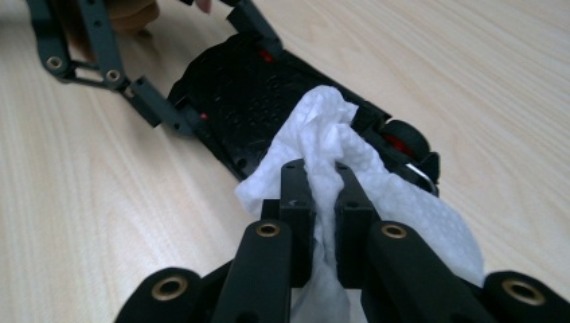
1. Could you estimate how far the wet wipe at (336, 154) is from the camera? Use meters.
Roughly 0.090 m.
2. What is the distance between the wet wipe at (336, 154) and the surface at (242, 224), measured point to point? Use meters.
Roughly 0.074 m.
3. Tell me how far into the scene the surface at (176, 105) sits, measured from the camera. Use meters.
Roughly 0.158 m.
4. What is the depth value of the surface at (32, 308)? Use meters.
Roughly 0.126 m.
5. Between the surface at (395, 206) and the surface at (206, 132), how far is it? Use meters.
Roughly 0.098 m.
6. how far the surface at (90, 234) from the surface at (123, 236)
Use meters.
Roughly 0.016 m.
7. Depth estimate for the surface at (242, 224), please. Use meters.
Roughly 0.145 m.
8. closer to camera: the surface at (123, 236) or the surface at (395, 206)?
The surface at (395, 206).
